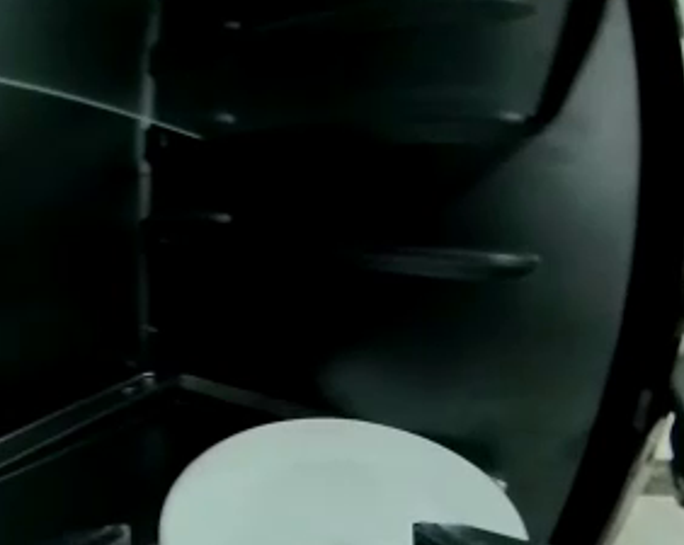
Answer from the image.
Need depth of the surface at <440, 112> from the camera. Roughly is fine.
Approximately 20 centimetres.
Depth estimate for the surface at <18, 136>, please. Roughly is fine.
Approximately 17 centimetres.
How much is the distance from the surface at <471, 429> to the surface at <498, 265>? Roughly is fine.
Approximately 9 centimetres.
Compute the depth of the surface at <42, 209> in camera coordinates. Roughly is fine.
Approximately 18 centimetres.
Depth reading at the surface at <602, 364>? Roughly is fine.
Approximately 18 centimetres.
